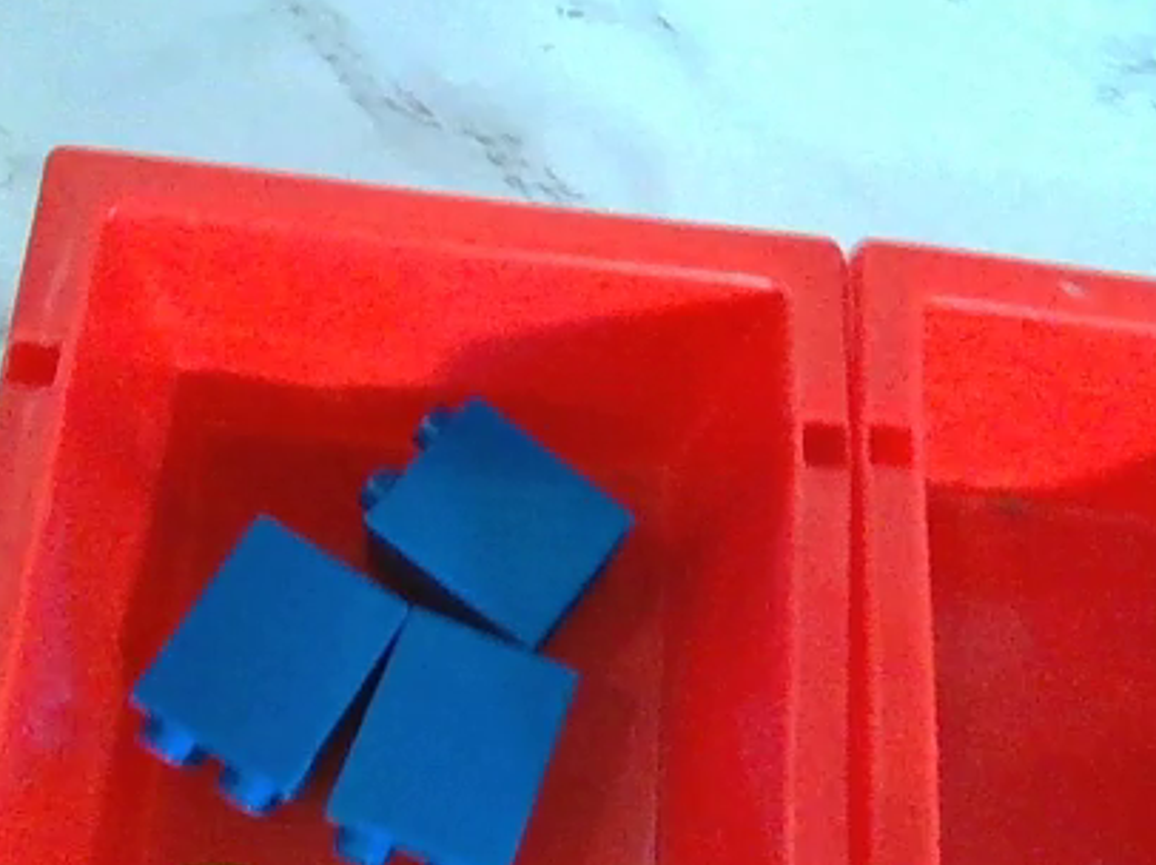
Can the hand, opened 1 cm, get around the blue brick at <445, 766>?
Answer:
No.
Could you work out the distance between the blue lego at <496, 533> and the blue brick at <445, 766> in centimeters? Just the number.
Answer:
4.2
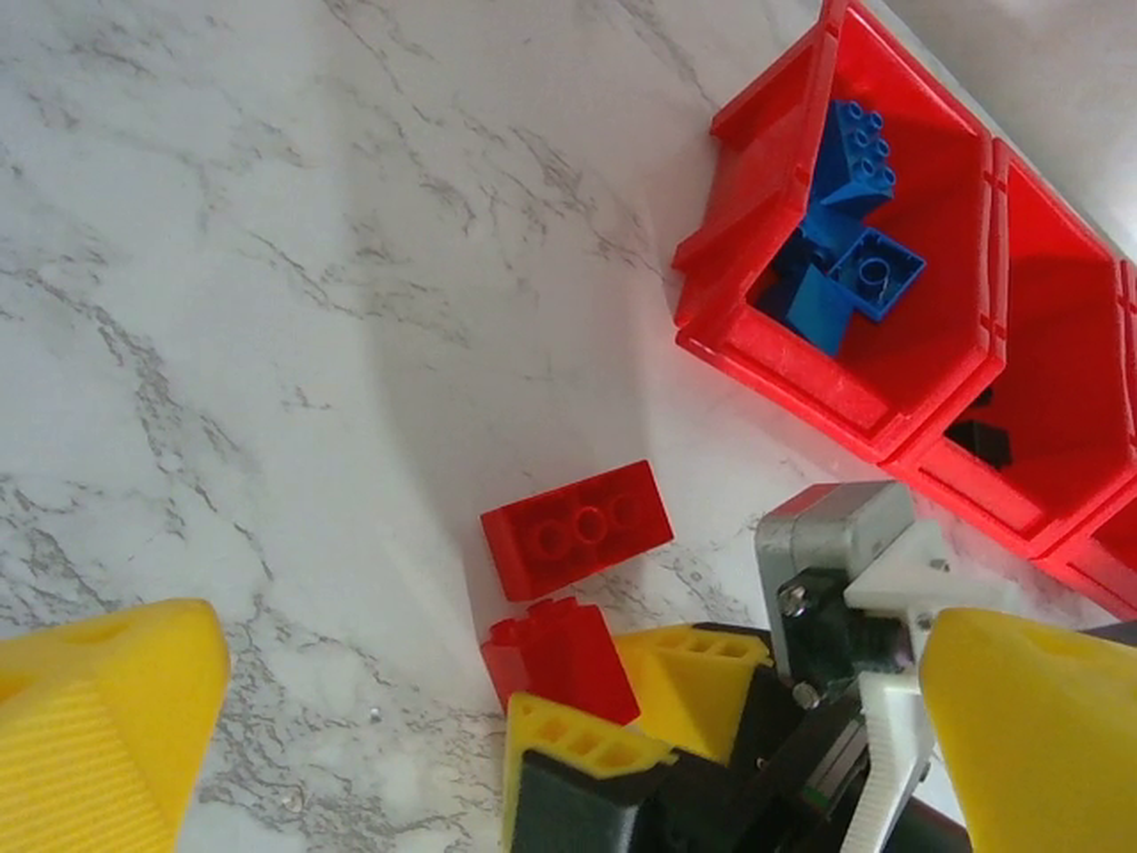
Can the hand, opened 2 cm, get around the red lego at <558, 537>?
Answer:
No.
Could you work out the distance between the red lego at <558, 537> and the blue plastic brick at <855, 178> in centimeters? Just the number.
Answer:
22.4
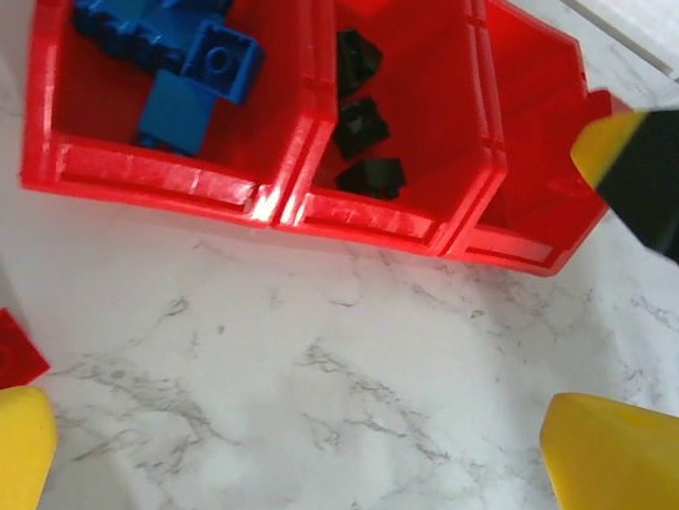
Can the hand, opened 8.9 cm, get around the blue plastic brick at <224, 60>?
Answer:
Yes.
